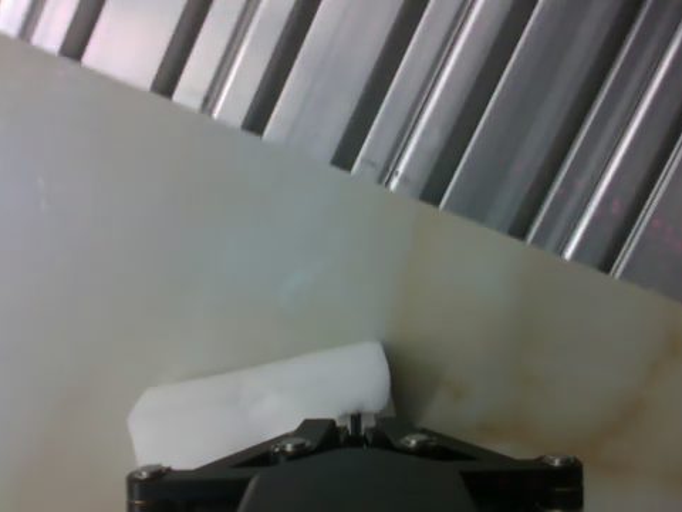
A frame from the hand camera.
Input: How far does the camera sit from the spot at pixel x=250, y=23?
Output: It's roughly 0.264 m from the lens.
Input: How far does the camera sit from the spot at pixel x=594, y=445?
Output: It's roughly 0.274 m from the lens.
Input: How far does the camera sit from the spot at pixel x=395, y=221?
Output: It's roughly 0.268 m from the lens.
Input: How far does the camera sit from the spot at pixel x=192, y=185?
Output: It's roughly 0.271 m from the lens.
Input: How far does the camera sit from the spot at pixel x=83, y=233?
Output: It's roughly 0.276 m from the lens.
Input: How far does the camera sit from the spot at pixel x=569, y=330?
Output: It's roughly 0.269 m from the lens.
